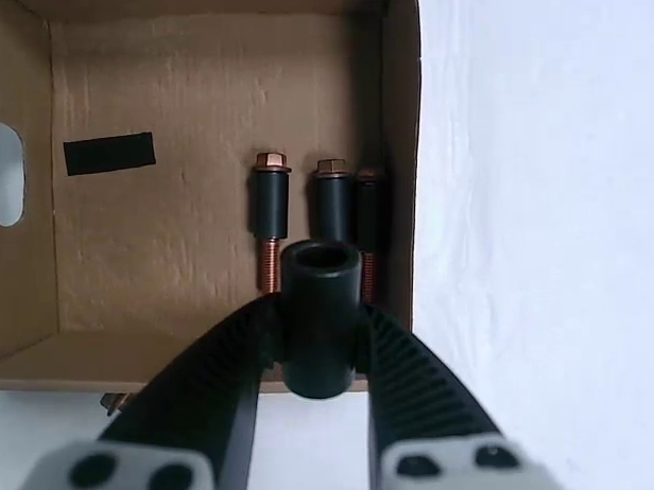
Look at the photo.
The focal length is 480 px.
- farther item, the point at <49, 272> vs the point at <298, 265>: The point at <49, 272>.
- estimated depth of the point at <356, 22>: 24 centimetres.
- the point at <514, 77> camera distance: 24 centimetres.
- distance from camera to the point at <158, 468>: 7 centimetres.
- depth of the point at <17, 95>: 23 centimetres.
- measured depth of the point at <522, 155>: 24 centimetres.
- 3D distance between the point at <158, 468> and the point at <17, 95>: 23 centimetres.
